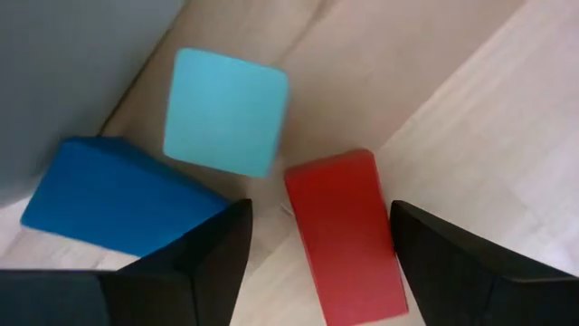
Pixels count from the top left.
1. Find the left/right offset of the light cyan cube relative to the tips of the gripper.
left 2.7 centimeters
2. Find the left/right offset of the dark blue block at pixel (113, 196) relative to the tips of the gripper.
left 6.8 centimeters
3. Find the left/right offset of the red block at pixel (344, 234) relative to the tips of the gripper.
right 0.8 centimeters
